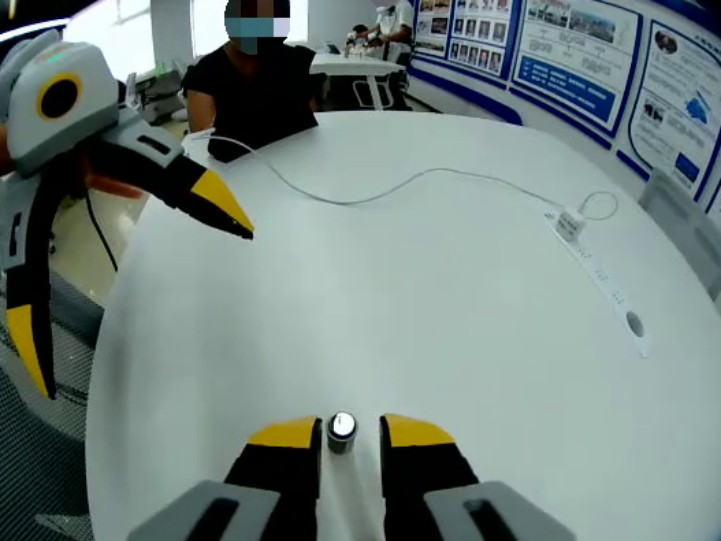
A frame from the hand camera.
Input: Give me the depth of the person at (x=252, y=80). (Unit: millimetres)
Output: Roughly 440mm.
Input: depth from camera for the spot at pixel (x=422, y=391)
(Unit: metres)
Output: It's about 0.192m away.
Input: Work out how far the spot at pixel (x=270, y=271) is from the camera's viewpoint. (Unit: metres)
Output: I'd estimate 0.262m.
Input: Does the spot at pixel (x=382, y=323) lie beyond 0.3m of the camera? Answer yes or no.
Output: No
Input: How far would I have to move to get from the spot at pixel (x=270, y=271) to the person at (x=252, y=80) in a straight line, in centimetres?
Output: Around 42.8cm, point to point.
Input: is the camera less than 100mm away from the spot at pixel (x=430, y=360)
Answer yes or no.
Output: No
